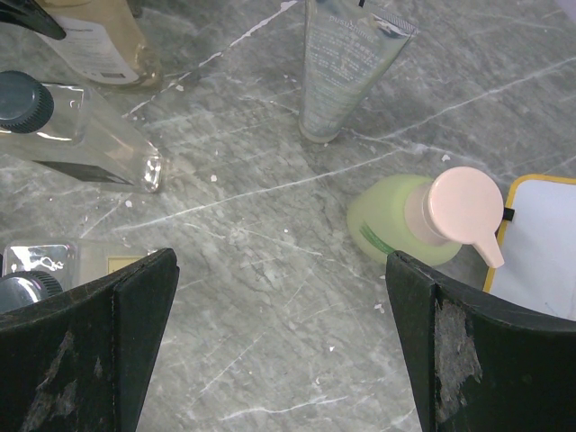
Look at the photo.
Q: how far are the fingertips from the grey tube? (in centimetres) Looks like 16.8 cm.
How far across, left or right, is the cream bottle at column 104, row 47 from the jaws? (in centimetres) Something like 16.3 cm to the left.
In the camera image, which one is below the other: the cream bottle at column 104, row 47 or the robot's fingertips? The robot's fingertips appear below the cream bottle at column 104, row 47 in the camera image.
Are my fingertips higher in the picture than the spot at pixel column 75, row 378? Yes.
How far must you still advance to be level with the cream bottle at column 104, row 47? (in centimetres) It's 22.2 cm.
